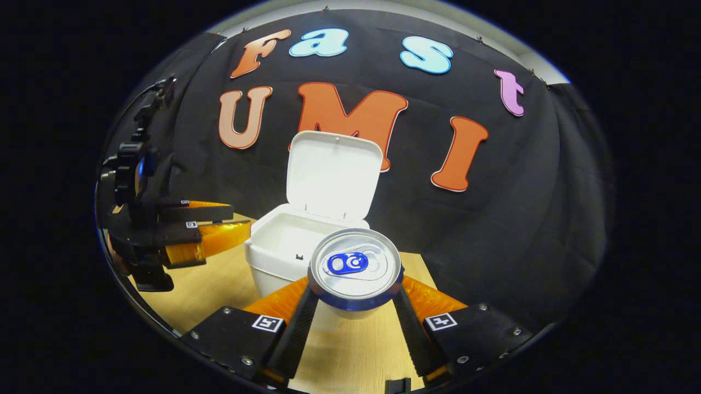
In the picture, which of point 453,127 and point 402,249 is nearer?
point 453,127

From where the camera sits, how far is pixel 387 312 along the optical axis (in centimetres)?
40.1

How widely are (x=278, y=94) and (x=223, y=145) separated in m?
0.376

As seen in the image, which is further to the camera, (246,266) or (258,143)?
(258,143)

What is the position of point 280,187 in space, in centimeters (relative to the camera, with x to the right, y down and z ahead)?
(-28.4, -6.2, 65.0)

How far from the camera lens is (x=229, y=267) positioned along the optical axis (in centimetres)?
43.5

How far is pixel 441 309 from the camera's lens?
2.98 inches

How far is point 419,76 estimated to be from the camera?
370 millimetres

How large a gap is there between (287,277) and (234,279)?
357 millimetres

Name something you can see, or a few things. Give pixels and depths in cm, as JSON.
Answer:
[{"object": "pop can", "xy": [355, 269], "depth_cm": 10.3}]

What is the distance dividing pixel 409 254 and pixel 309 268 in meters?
0.710

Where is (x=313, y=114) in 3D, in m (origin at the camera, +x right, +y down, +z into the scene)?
(-0.122, -0.314, 0.479)

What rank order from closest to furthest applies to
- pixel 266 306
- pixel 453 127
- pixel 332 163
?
1. pixel 266 306
2. pixel 332 163
3. pixel 453 127

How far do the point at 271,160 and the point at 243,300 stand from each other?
549 mm

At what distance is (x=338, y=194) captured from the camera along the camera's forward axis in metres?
0.370

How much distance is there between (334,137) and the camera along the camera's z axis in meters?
0.320

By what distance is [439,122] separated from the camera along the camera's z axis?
0.432 metres

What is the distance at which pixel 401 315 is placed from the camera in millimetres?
90
